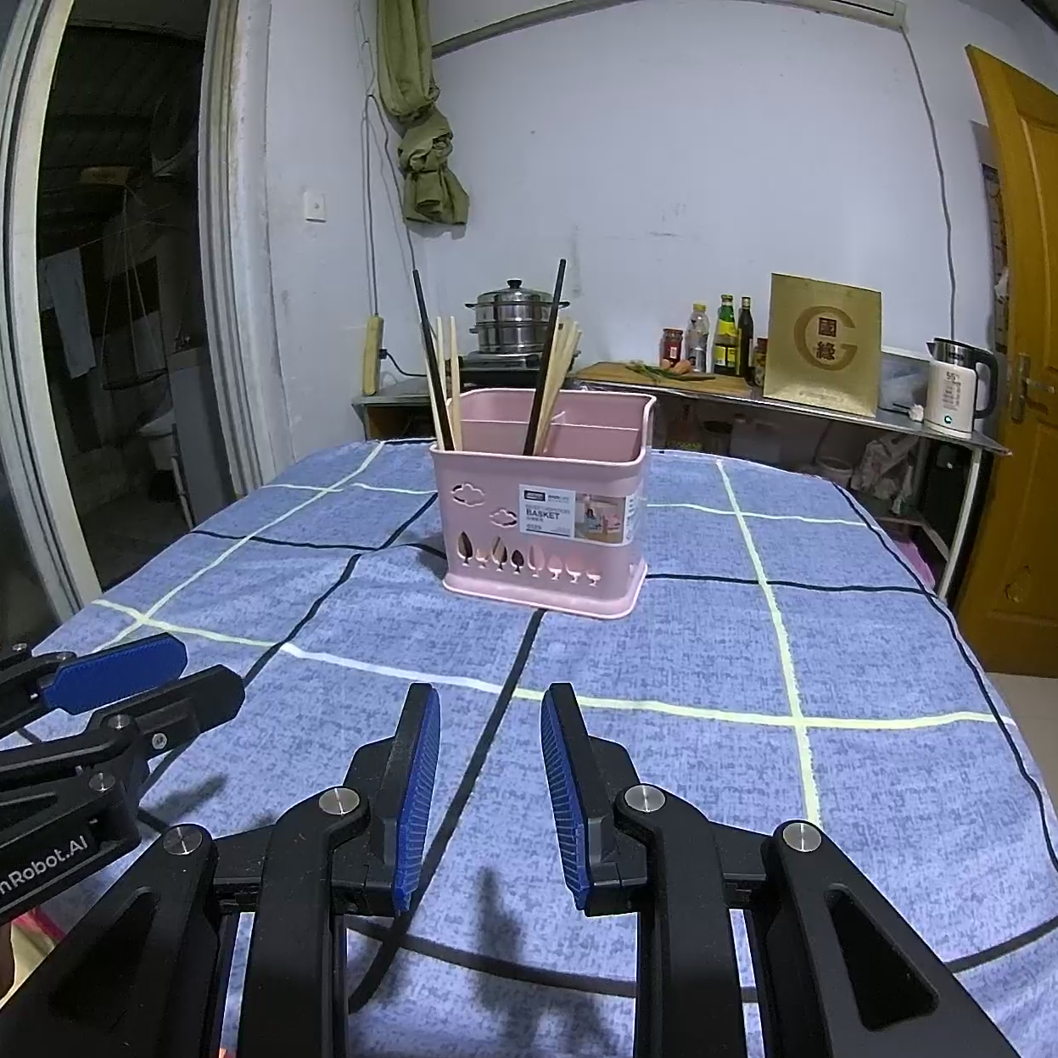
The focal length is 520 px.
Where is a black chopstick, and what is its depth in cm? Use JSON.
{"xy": [543, 369], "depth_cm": 33.5}
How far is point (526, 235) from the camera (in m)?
1.498
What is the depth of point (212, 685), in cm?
14.4
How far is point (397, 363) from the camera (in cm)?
158.8
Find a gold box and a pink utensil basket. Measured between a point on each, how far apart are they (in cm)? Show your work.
Gold box: pixel (821, 327), depth: about 91.6 cm
Pink utensil basket: pixel (548, 530), depth: about 34.6 cm
Offset in the image plane: about 89.6 cm
Depth offset = 91.6 - 34.6 = 57.0 cm
Distance = sqrt(offset in the image plane^2 + depth offset^2) = sqrt(89.6^2 + 57.0^2) = 106.2 cm
